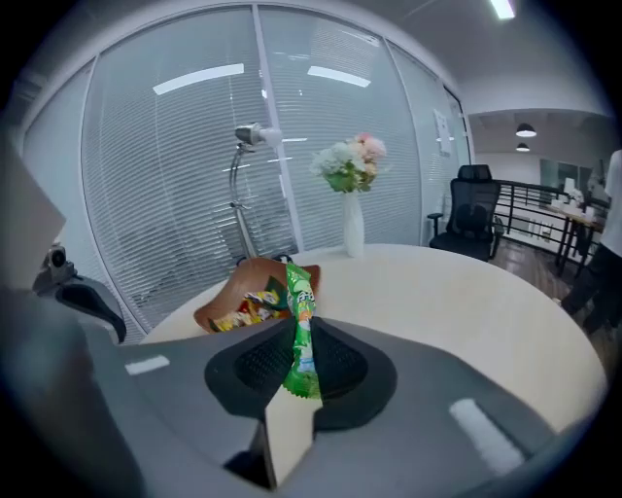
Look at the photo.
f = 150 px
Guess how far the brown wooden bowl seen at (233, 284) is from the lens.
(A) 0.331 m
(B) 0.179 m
(A)

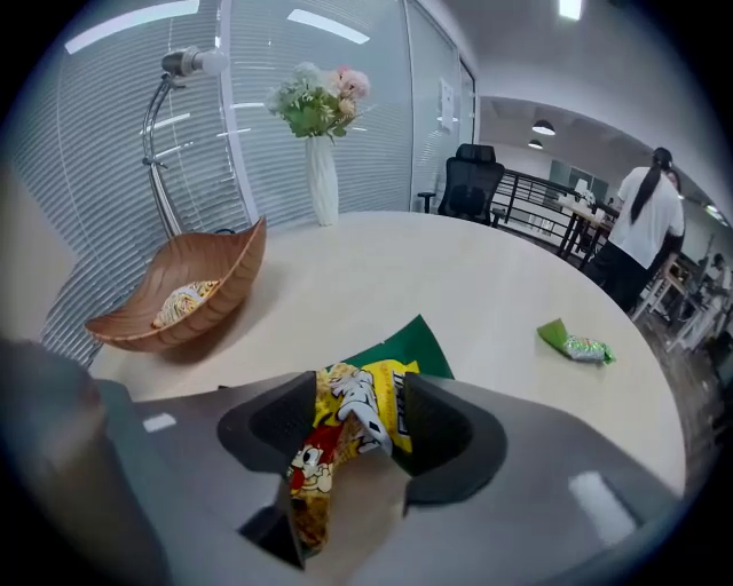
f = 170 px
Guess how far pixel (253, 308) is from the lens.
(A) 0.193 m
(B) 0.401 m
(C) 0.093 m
(A)

